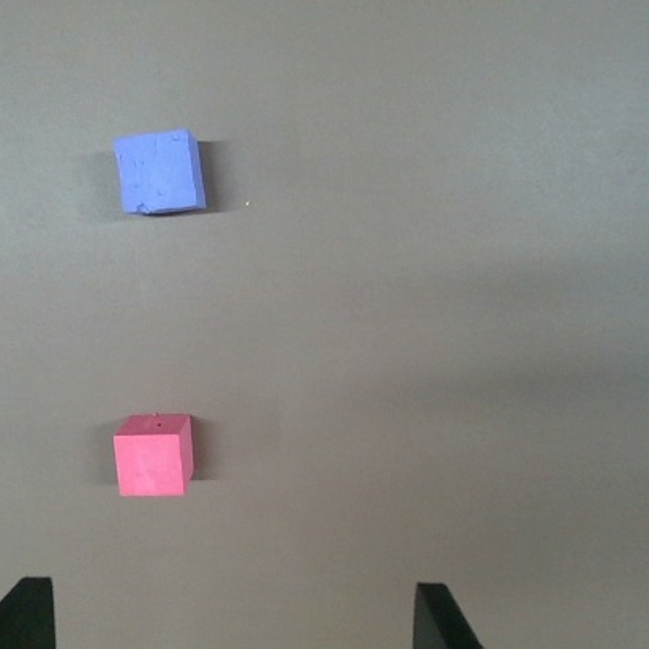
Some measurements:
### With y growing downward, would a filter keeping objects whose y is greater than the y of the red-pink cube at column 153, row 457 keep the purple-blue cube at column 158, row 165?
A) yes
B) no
B)

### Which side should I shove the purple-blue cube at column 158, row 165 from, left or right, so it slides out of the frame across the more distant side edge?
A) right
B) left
B)

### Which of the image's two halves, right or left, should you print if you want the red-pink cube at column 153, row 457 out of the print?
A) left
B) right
B)

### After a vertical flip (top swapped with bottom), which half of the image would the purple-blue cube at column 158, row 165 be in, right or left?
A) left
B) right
A)

